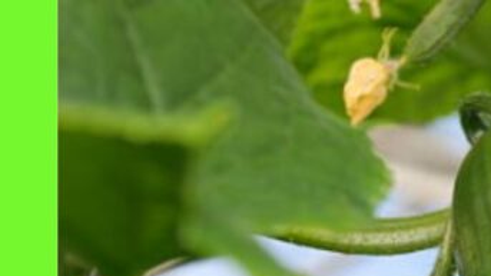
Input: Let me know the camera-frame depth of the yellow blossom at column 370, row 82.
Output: Approx. 68.6 cm.
